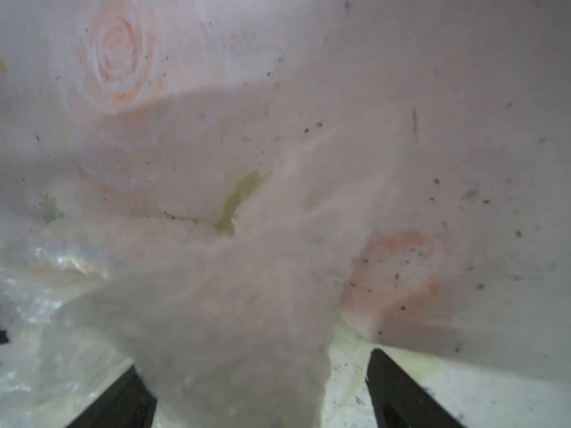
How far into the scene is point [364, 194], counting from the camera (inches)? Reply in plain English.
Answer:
From where the picture was taken, point [364, 194] is about 3.6in away.
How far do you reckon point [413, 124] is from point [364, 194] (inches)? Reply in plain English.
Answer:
Point [364, 194] lies at a distance from point [413, 124] of about 1.0in.
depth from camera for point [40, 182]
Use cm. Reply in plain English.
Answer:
The camera is separated from point [40, 182] by 13.5cm.
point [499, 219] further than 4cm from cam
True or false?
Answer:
True
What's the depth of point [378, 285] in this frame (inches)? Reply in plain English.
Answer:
Looking through the camera, point [378, 285] is about 3.8in away.
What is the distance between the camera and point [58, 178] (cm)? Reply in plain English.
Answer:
Measured from the camera, point [58, 178] is 13.0cm away.
